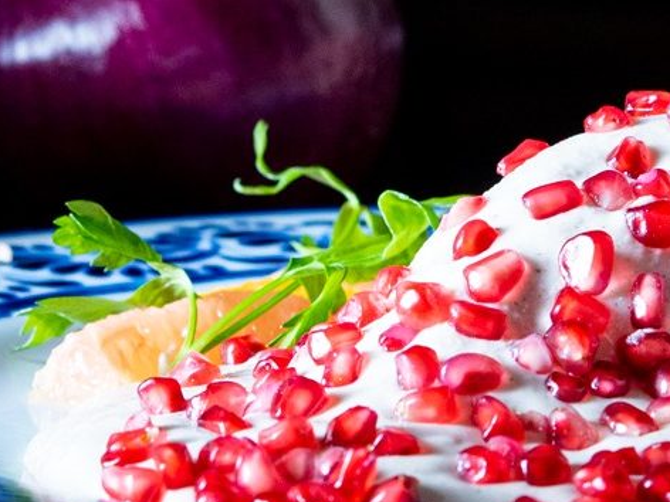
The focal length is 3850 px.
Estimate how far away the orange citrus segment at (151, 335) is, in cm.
80.2
